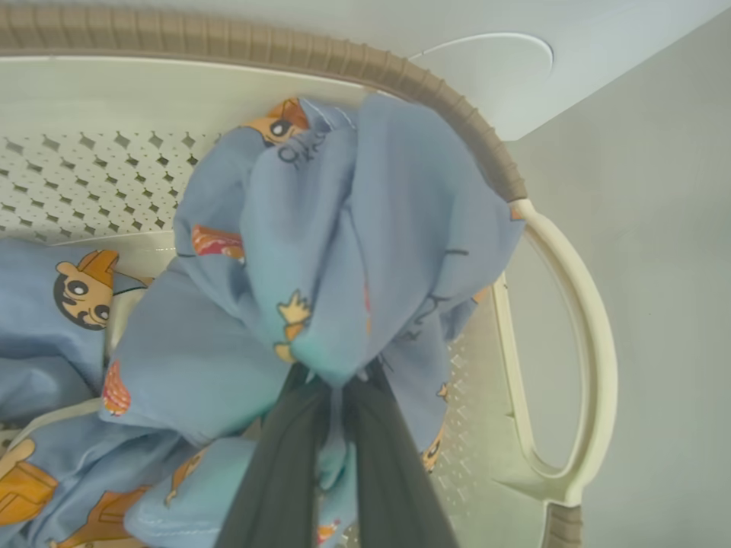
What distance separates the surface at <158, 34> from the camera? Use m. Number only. 0.098
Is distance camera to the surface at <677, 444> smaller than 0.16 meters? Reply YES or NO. NO
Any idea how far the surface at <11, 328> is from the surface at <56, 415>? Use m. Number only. 0.046
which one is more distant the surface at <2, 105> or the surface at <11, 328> surface at <11, 328>
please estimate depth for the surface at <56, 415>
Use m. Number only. 0.160
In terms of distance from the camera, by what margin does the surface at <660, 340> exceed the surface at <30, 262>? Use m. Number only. 0.176
